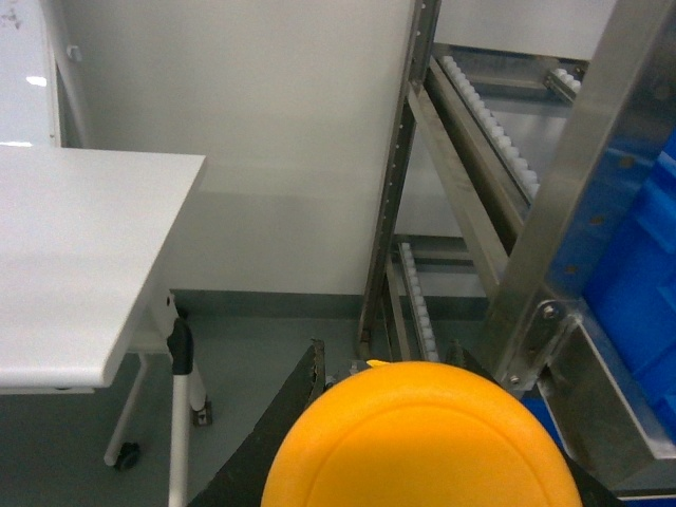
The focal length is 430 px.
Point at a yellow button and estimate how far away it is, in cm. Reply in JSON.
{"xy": [423, 438], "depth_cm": 6.4}
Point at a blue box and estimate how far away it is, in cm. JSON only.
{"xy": [634, 285], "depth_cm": 37.0}
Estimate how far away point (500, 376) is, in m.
0.46
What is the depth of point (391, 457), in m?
0.06
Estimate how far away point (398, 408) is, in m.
0.07
